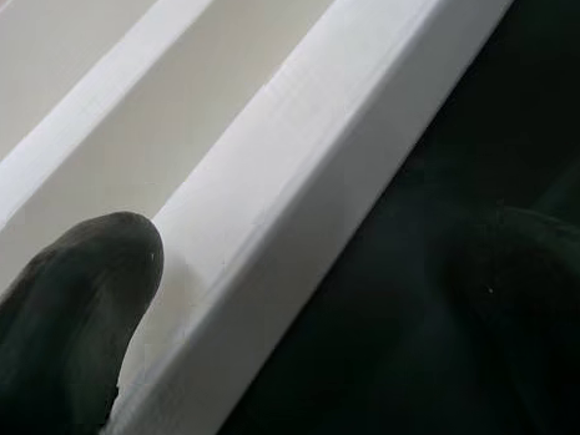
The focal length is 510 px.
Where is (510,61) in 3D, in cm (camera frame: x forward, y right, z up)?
(12.7, 5.5, 3.9)

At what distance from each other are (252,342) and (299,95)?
5.4 cm

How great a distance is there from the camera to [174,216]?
4.55 inches

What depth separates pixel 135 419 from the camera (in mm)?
79

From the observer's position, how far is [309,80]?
0.114 meters

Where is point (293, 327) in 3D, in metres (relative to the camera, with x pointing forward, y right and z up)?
(0.106, 0.001, -0.023)

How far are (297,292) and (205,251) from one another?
0.068 ft

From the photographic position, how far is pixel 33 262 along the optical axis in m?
0.070

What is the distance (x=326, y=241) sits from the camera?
0.347 feet

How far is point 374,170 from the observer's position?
110mm

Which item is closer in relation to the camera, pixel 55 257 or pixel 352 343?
pixel 55 257

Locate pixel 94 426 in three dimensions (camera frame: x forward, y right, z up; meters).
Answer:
(0.069, -0.027, -0.029)

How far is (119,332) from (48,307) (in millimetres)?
14

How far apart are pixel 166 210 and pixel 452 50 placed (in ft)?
0.252

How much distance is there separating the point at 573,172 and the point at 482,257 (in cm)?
3.4

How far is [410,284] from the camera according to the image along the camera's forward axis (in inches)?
4.17

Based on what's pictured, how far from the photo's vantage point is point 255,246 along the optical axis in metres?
0.092

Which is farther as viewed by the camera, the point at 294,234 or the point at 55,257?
the point at 294,234

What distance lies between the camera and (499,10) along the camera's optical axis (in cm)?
12.5

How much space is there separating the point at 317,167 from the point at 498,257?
36mm
